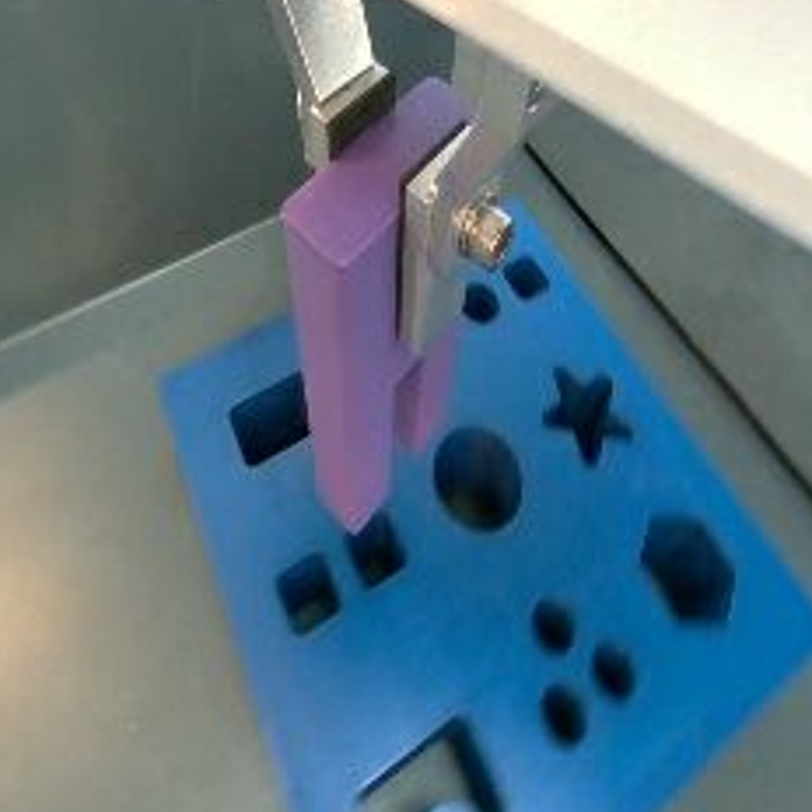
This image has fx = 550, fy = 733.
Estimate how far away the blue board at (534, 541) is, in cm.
24.7
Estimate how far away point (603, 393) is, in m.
0.288
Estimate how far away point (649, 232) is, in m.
0.368
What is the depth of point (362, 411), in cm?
15.8
